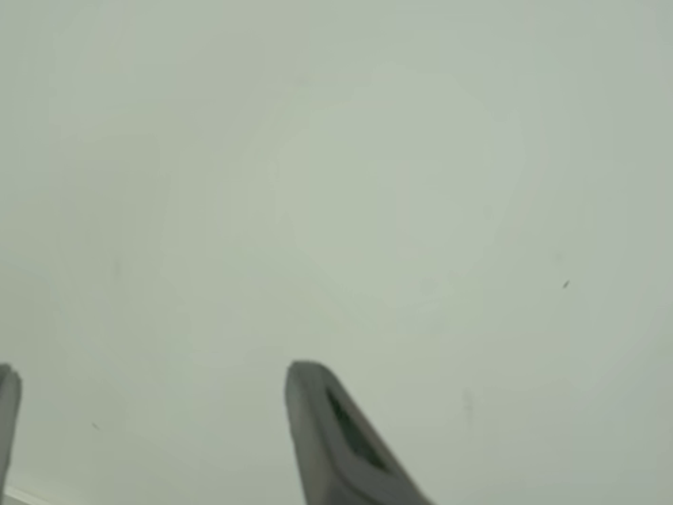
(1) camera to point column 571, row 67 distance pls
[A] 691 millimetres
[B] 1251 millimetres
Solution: A
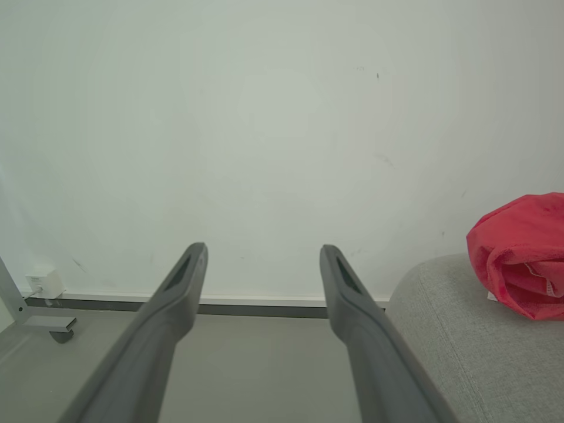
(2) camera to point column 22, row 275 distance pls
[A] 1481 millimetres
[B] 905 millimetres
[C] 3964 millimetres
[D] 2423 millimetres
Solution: B
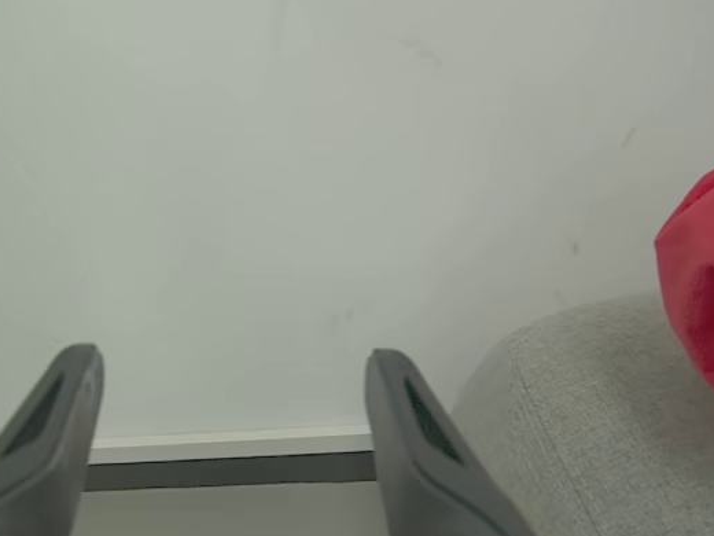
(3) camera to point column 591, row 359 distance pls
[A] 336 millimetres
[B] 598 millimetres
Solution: A
